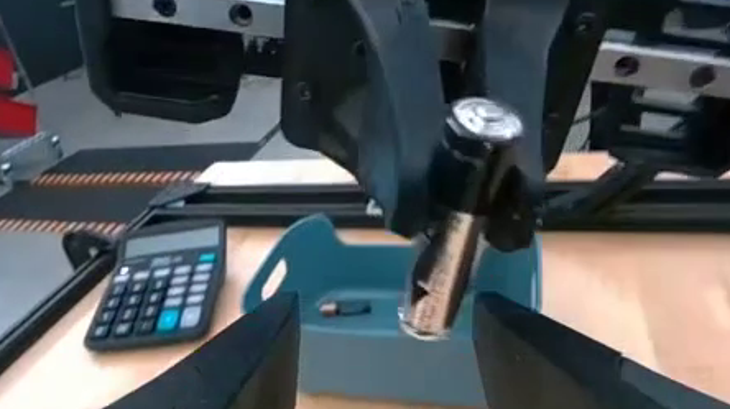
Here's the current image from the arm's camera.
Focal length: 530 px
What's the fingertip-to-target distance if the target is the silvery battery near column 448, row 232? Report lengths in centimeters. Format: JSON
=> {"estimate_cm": 2.9}
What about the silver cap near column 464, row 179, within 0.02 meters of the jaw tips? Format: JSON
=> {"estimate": false}
